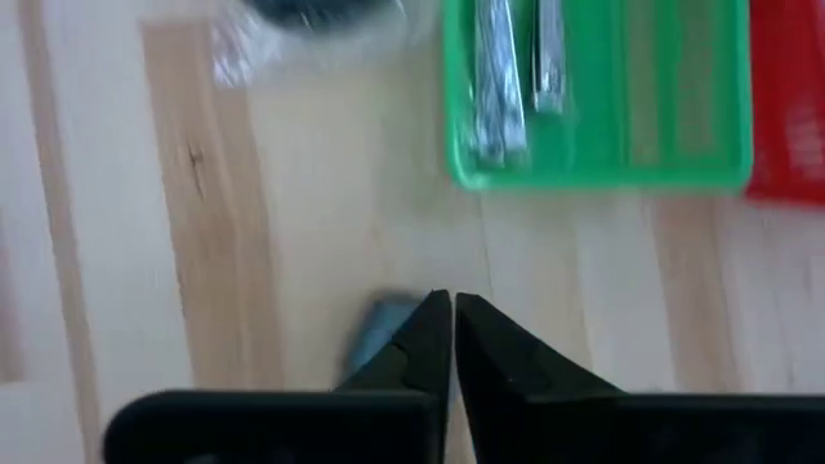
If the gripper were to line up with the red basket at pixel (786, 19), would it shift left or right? Right, judging by the image.
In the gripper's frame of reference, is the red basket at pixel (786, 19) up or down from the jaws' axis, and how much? The gripper should go 7.8 centimetres up.
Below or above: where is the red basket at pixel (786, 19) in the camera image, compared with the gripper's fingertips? In the camera image, the red basket at pixel (786, 19) is above the gripper's fingertips.
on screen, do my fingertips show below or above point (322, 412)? In the image, the fingertips are above point (322, 412).
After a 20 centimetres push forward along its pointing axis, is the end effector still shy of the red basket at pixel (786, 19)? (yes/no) no
